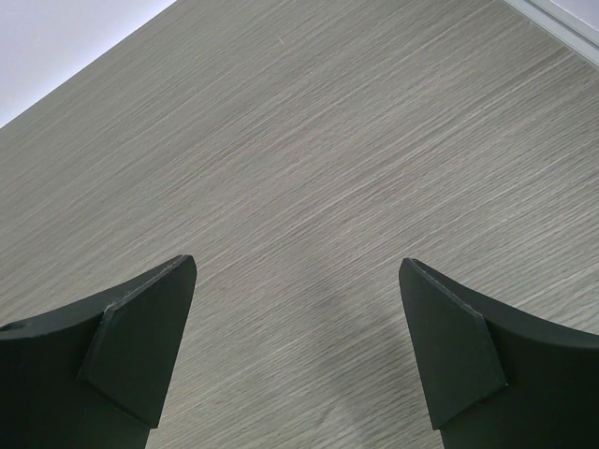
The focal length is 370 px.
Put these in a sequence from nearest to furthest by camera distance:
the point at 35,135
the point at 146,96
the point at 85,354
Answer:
the point at 85,354 → the point at 146,96 → the point at 35,135

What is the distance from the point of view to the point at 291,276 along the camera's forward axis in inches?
11.37

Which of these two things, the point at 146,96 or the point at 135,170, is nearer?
the point at 135,170

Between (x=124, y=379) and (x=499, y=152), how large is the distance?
276 millimetres

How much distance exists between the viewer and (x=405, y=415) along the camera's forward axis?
0.226 metres

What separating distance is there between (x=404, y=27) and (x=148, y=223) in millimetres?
313

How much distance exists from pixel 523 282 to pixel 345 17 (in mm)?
308

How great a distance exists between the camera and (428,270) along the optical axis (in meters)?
0.126

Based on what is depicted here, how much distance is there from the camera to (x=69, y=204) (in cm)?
41.9

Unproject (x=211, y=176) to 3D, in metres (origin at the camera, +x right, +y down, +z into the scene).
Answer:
(-0.087, -0.047, 0.359)

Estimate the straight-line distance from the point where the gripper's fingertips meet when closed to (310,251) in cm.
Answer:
14.3

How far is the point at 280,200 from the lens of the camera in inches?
12.59

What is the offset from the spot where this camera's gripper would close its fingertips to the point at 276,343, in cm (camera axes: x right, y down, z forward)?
(-1.5, 7.1, 12.3)

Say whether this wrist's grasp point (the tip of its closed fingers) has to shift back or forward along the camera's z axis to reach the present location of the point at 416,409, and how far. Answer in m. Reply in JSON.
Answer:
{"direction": "forward", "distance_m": 0.077}

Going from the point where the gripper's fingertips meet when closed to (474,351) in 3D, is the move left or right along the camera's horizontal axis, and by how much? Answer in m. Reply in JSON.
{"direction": "right", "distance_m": 0.044}

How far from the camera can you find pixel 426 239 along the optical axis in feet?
0.864

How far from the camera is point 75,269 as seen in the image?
14.76 inches

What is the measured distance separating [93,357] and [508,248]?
0.246 meters

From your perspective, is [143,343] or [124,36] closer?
[143,343]

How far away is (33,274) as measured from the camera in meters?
0.395

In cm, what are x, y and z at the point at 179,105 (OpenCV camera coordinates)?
(-13.9, -13.6, 41.8)

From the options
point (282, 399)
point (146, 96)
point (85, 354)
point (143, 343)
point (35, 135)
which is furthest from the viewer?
point (35, 135)

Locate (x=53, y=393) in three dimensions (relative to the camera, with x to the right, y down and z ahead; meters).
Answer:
(-0.046, 0.031, 0.067)

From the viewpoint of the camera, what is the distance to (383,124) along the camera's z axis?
0.313m

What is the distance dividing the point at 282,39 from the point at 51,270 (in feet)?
1.154

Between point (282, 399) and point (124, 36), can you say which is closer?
point (282, 399)

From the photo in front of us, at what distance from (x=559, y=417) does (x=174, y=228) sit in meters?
0.332
